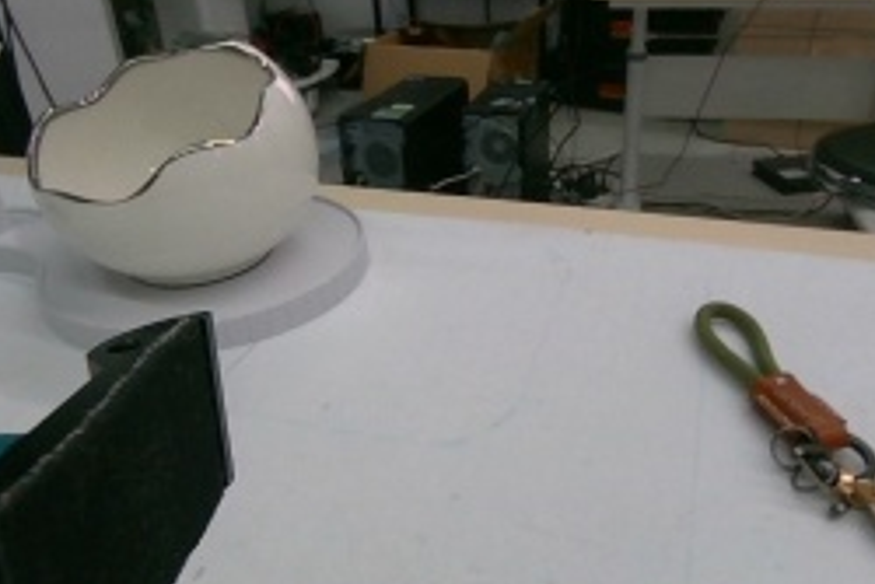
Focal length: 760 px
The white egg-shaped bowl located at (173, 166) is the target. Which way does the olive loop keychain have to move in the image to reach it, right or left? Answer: Left
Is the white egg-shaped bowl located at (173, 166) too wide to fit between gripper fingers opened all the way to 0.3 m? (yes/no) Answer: No
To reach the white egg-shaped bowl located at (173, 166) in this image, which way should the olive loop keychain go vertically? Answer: Up
